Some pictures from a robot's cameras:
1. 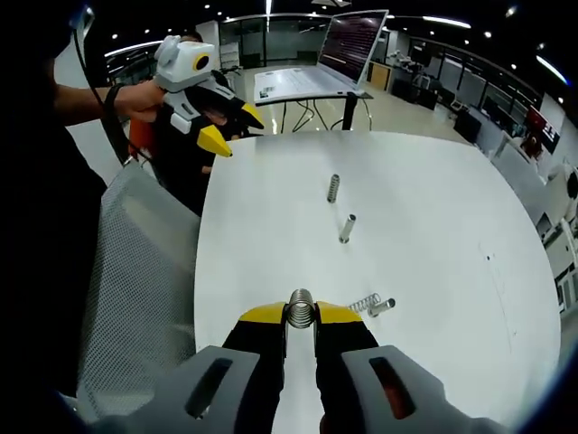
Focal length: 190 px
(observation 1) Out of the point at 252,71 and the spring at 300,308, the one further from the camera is the point at 252,71.
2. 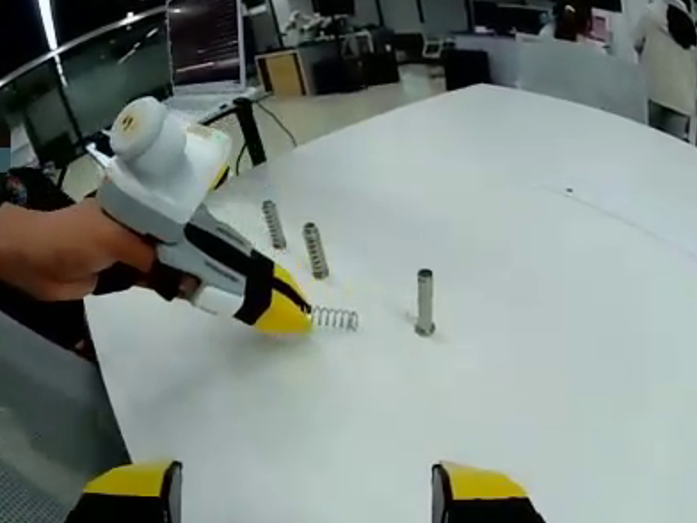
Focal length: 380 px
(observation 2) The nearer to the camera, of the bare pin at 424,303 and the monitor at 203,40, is the bare pin.
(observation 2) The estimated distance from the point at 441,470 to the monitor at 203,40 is 0.72 metres.
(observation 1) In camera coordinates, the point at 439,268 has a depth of 0.26 metres.
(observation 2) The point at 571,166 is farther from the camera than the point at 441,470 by 0.43 metres.
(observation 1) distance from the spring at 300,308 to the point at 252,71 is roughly 5.70 metres
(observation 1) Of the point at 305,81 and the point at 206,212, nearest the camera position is the point at 206,212.
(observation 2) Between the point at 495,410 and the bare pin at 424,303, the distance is 0.10 metres.
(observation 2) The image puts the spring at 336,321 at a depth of 0.32 metres.
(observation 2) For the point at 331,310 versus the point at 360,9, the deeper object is the point at 360,9.
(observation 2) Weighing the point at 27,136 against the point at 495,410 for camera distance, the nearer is the point at 495,410.
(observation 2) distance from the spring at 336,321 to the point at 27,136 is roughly 6.29 metres
